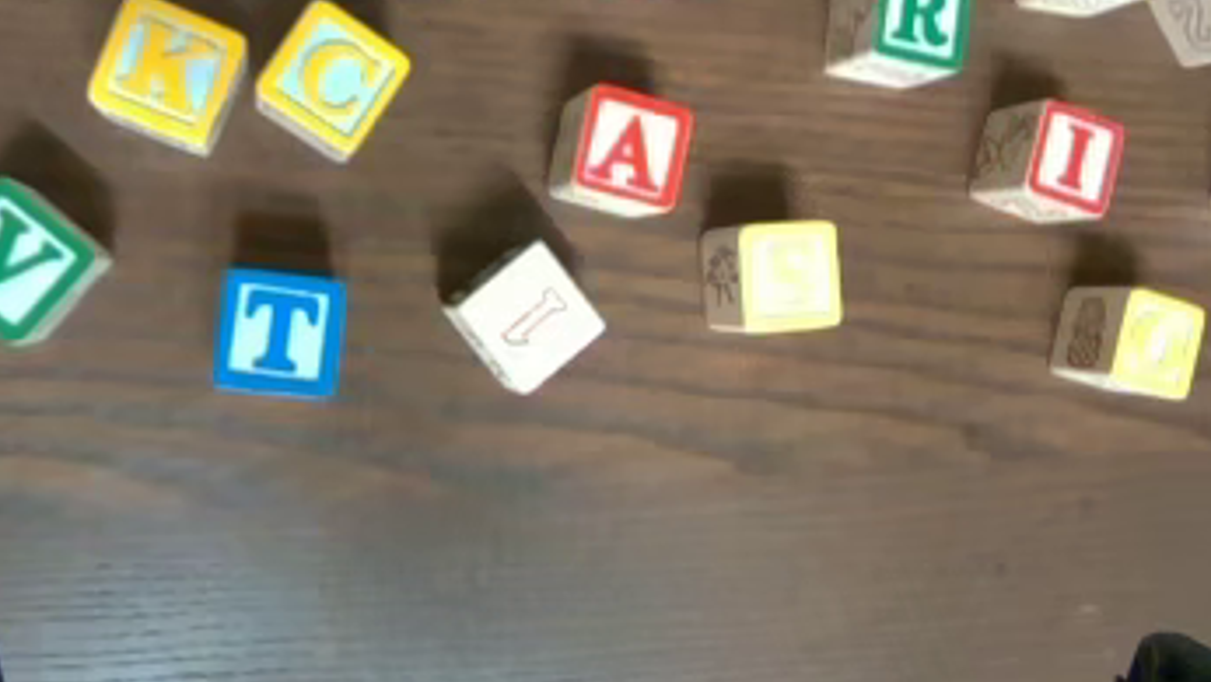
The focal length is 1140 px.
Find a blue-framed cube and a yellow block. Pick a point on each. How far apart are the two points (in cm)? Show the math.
Blue-framed cube: pixel (281, 327), depth ≈ 28.6 cm
Yellow block: pixel (173, 57), depth ≈ 28.0 cm
Gap in the image plane ≈ 7.1 cm
Depth gap = 28.6 - 28.0 = 0.6 cm
Distance = sqrt(gap in the image plane^2 + depth gap^2) = sqrt(7.1^2 + 0.6^2) = 7.1 cm
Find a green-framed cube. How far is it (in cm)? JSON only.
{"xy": [19, 264], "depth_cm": 27.1}
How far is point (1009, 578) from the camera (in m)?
0.375
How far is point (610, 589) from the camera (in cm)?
34.1
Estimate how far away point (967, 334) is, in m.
0.370
